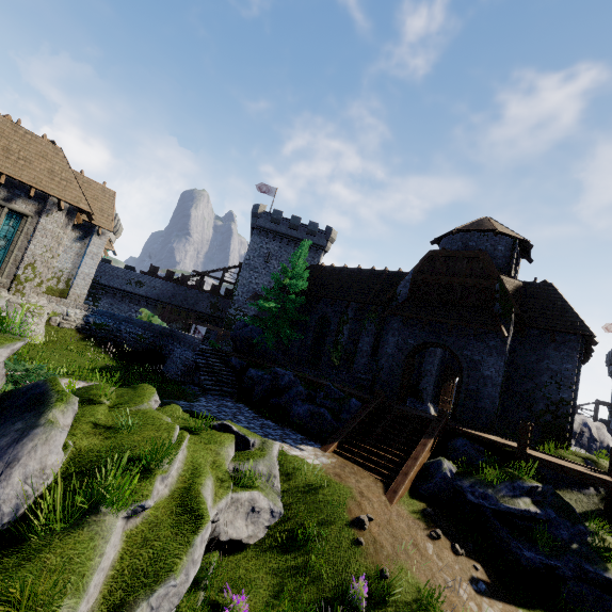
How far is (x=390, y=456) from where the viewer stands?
12.9 m

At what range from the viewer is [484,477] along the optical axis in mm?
11901

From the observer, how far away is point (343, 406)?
15.9 meters

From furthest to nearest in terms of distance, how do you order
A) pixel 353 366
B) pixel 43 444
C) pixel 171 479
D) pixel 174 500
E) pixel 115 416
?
pixel 353 366
pixel 115 416
pixel 171 479
pixel 174 500
pixel 43 444

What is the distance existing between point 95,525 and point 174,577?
4.90 feet

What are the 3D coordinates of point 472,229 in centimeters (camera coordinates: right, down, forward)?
(1083, -496, 2177)

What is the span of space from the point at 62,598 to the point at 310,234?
43333mm

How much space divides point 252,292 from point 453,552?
3728cm

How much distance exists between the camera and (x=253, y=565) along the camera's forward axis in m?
8.07

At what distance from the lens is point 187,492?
7.27 m

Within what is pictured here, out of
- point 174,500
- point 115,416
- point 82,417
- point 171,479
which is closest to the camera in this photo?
point 174,500

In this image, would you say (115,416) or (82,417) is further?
(115,416)

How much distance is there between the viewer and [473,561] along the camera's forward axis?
1020 cm

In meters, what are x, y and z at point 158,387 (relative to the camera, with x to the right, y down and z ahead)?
(-6.96, 3.83, 16.38)

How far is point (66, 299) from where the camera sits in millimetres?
22620

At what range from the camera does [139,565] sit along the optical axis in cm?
558

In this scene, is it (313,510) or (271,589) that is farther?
(313,510)

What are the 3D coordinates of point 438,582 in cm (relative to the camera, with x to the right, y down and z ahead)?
(338, 702, 885)

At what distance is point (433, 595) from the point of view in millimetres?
8172

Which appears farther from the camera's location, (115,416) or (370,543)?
(370,543)

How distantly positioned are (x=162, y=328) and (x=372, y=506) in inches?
668

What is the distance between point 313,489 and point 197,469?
392 cm

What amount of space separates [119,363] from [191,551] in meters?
16.3
